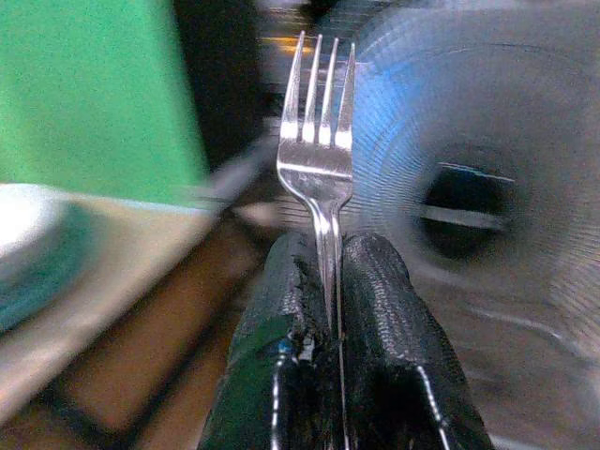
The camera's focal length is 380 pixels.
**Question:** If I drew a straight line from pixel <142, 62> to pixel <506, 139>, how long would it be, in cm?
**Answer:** approx. 35.1 centimetres

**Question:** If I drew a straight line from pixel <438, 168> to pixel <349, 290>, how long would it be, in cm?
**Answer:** approx. 34.3 centimetres

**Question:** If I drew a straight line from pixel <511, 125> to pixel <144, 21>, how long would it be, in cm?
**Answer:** approx. 34.8 centimetres

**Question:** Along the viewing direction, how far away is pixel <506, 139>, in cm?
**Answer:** approx. 35.8 centimetres

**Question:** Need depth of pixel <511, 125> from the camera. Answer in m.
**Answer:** approx. 0.354 metres

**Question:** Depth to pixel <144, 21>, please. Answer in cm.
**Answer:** approx. 33.5 centimetres

